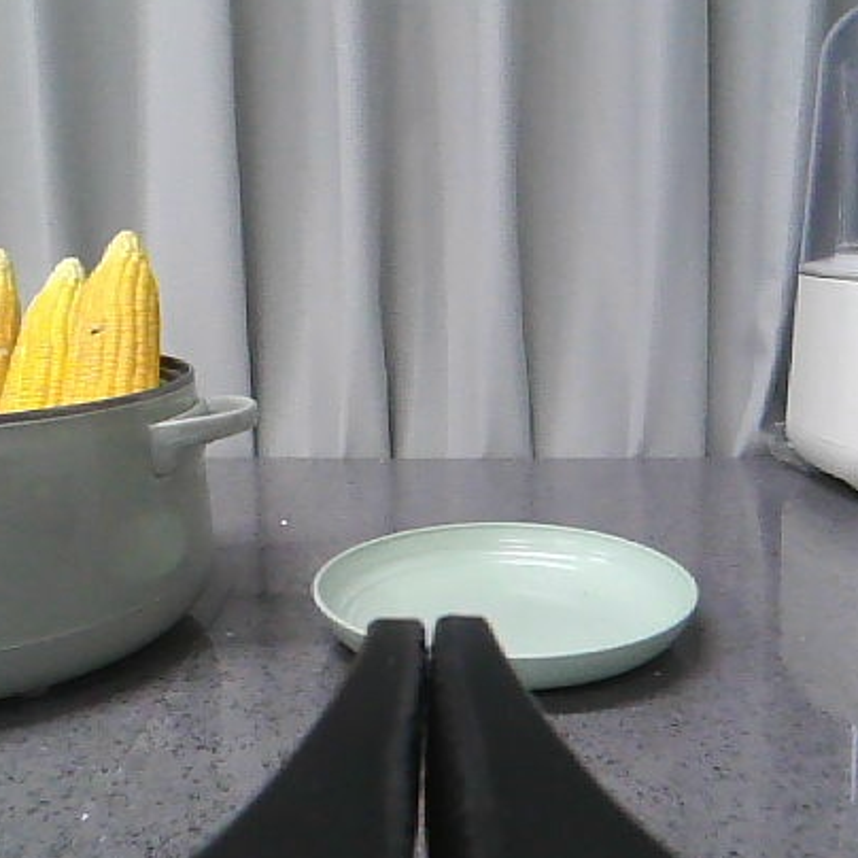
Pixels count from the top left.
Prompt: Is the light green plate near (580, 604) further left than the gripper is?
1: No
2: Yes
Response: 1

Prompt: What forward distance along the gripper's pointing direction separates the fingertips from the light green plate near (580, 604)?
1: 134 millimetres
2: 271 millimetres
3: 190 millimetres
4: 385 millimetres
Response: 4

